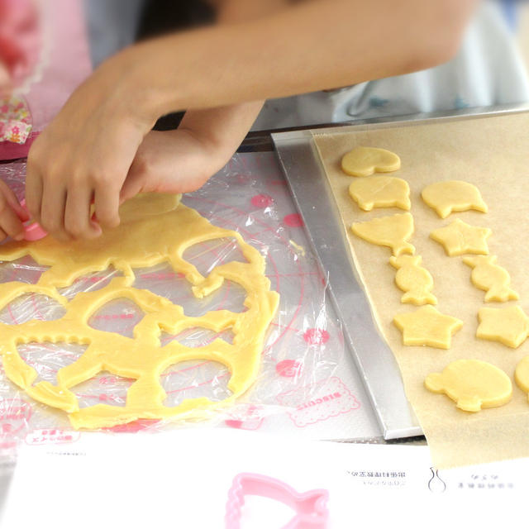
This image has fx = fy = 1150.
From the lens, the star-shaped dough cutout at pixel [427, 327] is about 86.5 cm away.
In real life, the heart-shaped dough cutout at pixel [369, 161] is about 5.2 cm long.
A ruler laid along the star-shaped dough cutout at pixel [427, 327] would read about 4.9 cm.
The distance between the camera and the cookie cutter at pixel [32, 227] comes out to 93.9 cm.
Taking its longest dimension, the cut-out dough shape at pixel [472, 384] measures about 6.2 cm.
